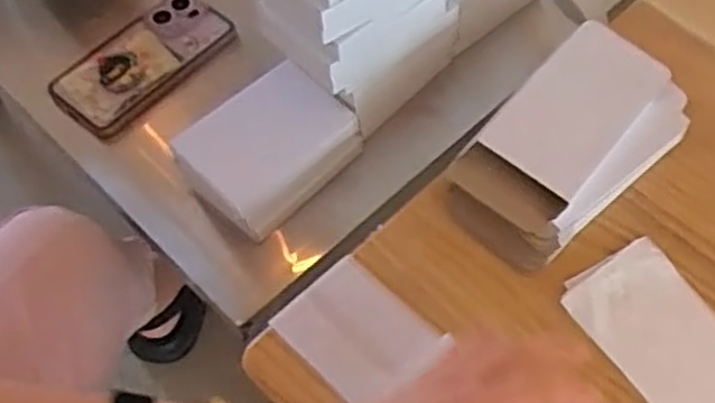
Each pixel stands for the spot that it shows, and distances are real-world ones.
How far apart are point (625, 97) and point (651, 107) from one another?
0.082ft

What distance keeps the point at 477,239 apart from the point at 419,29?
0.19 meters

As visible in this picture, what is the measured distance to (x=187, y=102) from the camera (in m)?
0.84

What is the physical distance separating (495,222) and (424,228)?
0.185 ft

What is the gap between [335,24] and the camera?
23.14 inches

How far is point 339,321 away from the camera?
58.8 cm

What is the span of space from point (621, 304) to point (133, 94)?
0.47 m

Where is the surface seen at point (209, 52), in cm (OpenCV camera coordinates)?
(-13.8, -14.3, 80.9)

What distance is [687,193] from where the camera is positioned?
613 millimetres

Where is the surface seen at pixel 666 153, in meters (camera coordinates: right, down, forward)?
(0.248, -0.038, 0.621)

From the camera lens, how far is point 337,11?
22.69 inches

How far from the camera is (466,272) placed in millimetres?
597

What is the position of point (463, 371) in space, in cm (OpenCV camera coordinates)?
(6.4, 10.0, 46.5)

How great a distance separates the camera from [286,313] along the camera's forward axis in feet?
1.94

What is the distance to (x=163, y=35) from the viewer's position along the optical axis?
2.635ft

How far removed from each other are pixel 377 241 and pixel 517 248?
0.353ft

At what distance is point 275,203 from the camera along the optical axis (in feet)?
2.19
